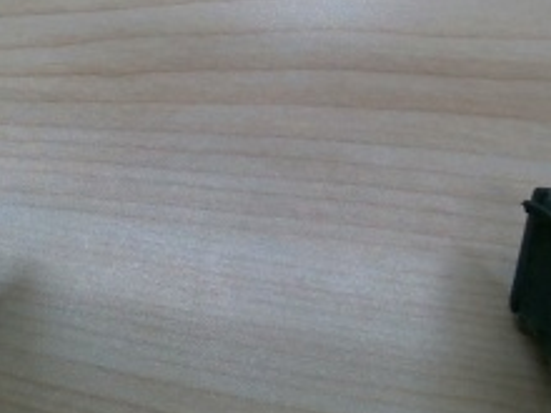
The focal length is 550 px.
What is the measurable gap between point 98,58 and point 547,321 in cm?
9.7

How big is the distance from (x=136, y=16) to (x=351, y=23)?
50mm

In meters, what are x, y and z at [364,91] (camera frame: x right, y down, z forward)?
(0.019, -0.025, 0.120)

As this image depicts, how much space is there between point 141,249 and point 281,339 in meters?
0.030

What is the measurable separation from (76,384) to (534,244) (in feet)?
0.245

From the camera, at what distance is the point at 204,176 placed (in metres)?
0.108

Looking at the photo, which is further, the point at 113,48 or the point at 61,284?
the point at 113,48

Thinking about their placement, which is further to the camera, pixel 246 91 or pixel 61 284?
pixel 246 91

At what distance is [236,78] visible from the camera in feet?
0.387

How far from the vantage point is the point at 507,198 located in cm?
11.3

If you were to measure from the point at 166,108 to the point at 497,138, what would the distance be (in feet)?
0.226

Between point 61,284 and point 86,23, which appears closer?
point 61,284

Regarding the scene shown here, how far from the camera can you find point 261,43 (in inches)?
4.82

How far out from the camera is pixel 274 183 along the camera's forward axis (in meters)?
0.109

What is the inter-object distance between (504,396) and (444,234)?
29 mm

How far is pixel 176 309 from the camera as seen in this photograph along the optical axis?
0.316ft

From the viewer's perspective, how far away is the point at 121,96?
11.3 cm

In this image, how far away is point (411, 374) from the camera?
97 mm

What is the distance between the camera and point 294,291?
0.100 meters

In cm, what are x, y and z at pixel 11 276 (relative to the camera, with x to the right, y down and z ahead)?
(-4.8, 1.3, 9.5)

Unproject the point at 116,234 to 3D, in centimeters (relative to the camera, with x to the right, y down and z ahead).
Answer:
(-3.0, 0.5, 10.0)
